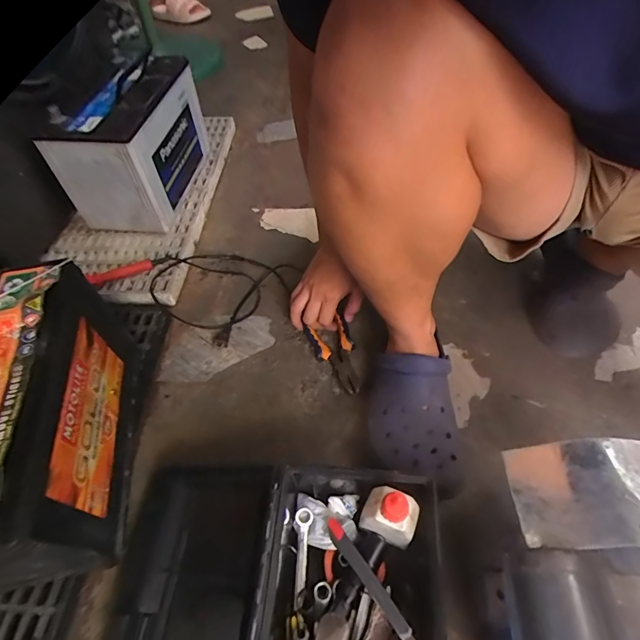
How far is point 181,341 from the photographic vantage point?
0.663m

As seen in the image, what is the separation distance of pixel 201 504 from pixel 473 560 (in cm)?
33.2

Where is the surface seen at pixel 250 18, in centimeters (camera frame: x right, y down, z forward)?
(-27.0, -116.9, 153.4)

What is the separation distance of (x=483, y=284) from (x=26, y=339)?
0.654m

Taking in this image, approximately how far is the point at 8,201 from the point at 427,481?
2.061ft

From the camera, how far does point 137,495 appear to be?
1.709 feet

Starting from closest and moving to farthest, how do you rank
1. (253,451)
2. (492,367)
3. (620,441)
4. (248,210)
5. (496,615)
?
(620,441), (496,615), (253,451), (492,367), (248,210)

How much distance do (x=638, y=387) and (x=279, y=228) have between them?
663 millimetres

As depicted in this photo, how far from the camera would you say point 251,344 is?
0.648 metres

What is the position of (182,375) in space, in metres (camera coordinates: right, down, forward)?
(-0.218, 0.087, 0.630)

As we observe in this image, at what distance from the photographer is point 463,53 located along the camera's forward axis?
8.21 inches

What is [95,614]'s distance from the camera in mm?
451

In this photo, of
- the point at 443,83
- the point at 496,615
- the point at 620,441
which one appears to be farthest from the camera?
the point at 496,615

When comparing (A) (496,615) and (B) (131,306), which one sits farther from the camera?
(B) (131,306)

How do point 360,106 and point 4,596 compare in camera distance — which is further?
point 4,596

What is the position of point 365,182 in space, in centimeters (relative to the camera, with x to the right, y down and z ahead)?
(3.1, -9.3, 26.9)

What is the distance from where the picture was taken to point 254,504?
48.9 cm

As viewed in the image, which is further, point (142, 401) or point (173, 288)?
point (173, 288)

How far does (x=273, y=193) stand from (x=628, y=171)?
2.137ft

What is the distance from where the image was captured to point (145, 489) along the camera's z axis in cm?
52.4

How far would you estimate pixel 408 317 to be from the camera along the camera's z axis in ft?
1.517

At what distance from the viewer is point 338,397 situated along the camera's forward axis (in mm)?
587

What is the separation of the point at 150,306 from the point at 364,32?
58.2 centimetres
